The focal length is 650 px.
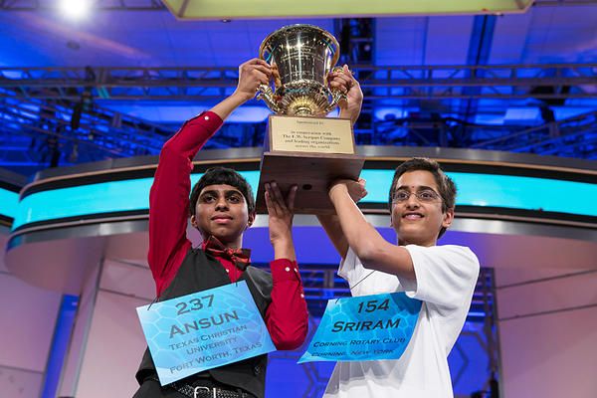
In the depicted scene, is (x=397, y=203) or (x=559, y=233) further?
(x=559, y=233)

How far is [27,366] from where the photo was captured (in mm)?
8492

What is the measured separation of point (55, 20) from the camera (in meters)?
8.68

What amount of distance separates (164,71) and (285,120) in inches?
330

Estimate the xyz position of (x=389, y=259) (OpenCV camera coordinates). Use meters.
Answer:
(0.25, 0.16, 1.75)

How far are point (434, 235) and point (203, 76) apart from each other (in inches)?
311

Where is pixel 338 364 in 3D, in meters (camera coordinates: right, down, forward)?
(0.12, 0.49, 1.93)

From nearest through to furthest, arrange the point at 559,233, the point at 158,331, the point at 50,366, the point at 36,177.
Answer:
the point at 158,331 → the point at 559,233 → the point at 36,177 → the point at 50,366

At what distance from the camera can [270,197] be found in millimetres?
2090

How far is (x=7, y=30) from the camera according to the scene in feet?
29.3

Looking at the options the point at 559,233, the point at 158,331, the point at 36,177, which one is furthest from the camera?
the point at 36,177

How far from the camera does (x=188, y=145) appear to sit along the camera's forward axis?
2154 millimetres

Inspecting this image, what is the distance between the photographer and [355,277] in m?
2.05

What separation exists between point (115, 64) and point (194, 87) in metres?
1.36

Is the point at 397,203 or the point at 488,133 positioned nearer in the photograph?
the point at 397,203

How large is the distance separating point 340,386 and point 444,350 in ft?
1.02

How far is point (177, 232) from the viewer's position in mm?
2107

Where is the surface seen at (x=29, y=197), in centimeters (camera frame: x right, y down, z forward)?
(-245, -1, 592)

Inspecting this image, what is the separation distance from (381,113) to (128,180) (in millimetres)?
6654

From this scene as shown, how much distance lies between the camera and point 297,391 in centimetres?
779

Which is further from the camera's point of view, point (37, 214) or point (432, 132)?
point (432, 132)

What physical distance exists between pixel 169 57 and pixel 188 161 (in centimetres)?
782

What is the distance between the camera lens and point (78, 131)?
38.5ft
